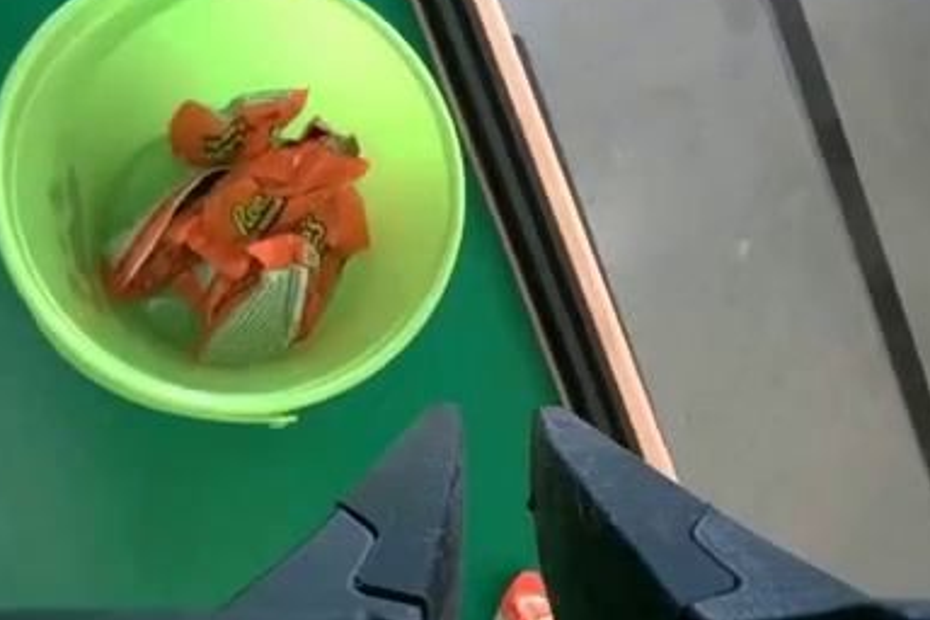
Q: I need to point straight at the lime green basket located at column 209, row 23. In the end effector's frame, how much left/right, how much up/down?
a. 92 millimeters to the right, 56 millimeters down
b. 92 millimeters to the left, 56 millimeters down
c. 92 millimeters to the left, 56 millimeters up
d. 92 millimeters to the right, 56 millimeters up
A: c
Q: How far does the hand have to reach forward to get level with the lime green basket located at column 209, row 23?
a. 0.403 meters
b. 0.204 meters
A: b
